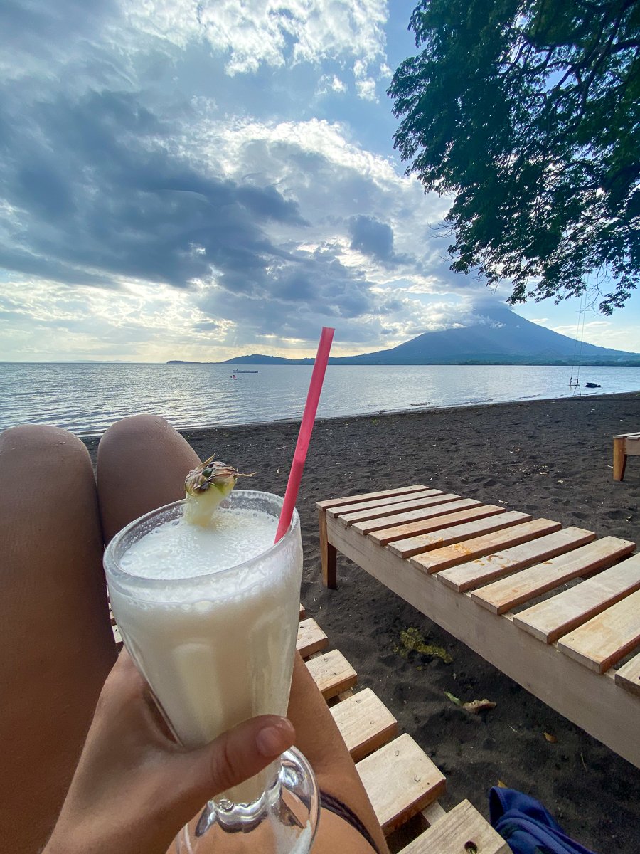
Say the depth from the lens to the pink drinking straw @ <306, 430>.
roughly 8.7 in

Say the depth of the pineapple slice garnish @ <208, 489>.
roughly 8.9 in

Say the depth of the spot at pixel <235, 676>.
roughly 8.3 in

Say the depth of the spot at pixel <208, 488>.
roughly 8.9 in

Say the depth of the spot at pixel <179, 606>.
roughly 7.4 in

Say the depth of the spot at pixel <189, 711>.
roughly 8.3 in

